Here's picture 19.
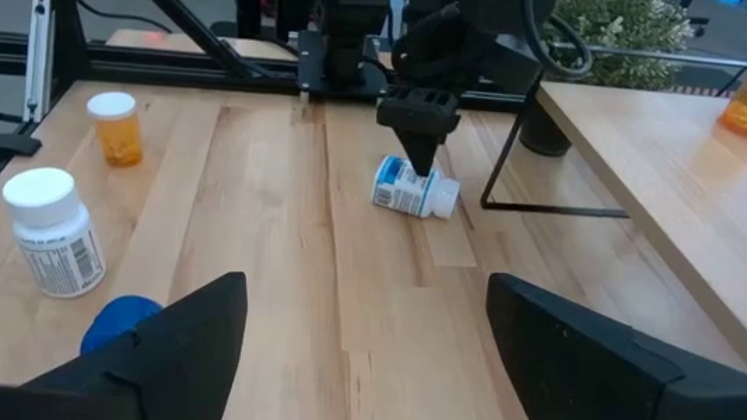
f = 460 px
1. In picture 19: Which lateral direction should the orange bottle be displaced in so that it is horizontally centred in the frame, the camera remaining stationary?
right
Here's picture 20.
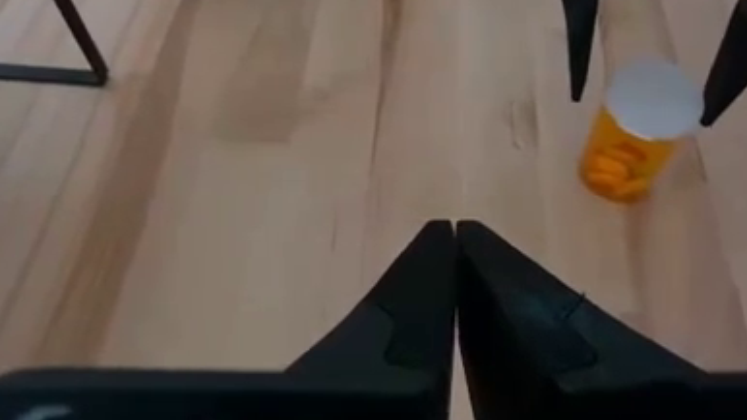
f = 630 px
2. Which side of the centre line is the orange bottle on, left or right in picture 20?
right
